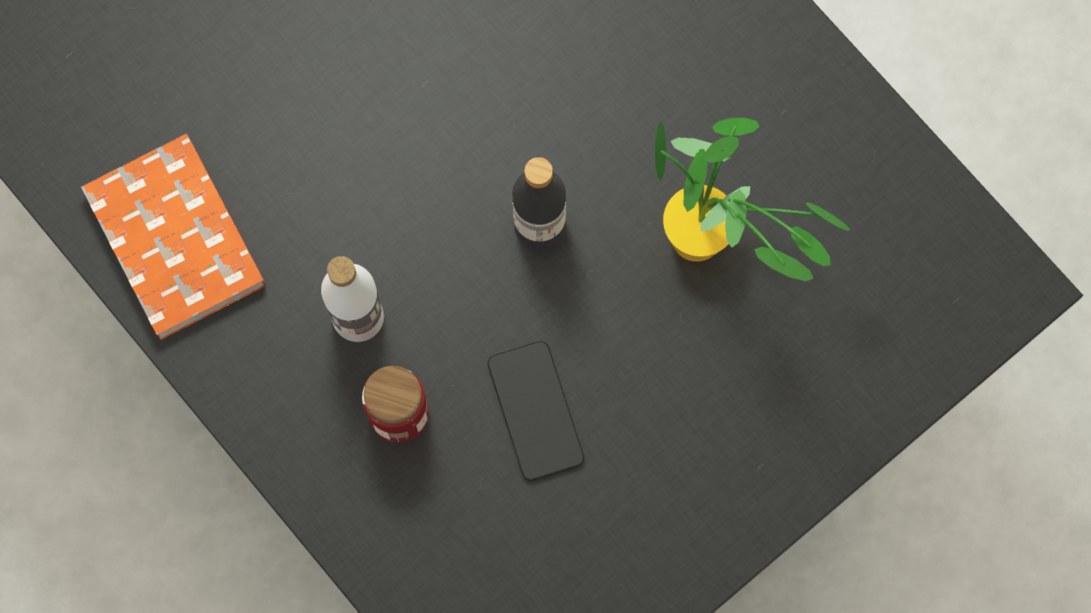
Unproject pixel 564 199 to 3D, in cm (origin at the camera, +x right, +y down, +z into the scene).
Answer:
(2.1, -11.9, 271.2)

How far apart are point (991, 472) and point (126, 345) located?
1289 millimetres

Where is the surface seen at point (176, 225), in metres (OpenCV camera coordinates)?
(-0.428, -0.095, 2.822)

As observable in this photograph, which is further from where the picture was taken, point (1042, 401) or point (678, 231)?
point (1042, 401)

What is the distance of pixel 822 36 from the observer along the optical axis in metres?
2.900

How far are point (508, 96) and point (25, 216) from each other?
106.7 centimetres

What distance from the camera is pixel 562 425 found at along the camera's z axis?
2.789 m

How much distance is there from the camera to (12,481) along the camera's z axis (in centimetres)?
356.0

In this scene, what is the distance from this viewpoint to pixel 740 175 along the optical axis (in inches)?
112.69

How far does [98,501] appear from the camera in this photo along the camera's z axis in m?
3.553

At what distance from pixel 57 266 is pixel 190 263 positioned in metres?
0.880

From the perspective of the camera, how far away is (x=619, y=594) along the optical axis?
2753 millimetres

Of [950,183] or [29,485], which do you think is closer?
[950,183]

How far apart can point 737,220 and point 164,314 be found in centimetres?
68.5

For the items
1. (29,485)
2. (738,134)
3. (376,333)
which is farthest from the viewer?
(29,485)

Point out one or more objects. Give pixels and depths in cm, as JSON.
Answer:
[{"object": "book", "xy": [173, 237], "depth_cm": 281.9}, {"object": "bottle", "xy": [352, 300], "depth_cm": 266.0}]

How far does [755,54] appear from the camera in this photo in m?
2.896

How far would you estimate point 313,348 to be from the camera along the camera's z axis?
9.245ft
